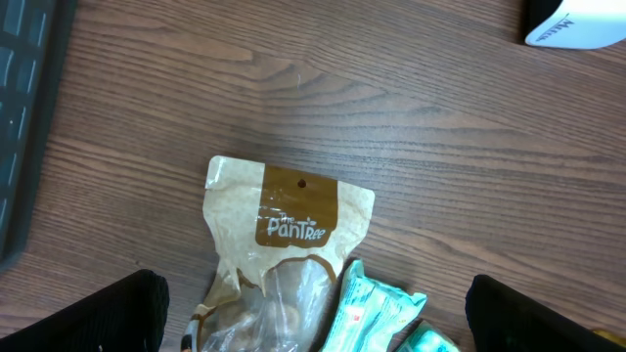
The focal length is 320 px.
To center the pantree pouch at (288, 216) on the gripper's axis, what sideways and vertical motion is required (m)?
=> It's 0.020 meters left and 0.068 meters down in the gripper's frame.
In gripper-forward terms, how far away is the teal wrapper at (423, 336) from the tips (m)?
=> 0.128 meters or so.
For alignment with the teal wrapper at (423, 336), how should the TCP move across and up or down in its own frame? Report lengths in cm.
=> The sideways and vertical offset from the gripper's axis to the teal wrapper at (423, 336) is 10.2 centimeters right and 19.1 centimeters down.
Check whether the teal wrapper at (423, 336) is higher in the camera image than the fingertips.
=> No.
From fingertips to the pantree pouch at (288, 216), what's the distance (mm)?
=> My estimate: 160 millimeters.
